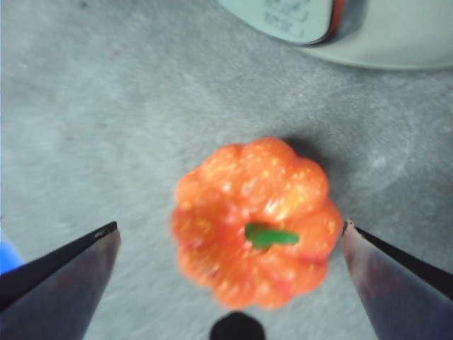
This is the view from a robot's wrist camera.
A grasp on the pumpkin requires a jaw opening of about 7.7 cm.
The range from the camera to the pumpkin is 14.1 cm.
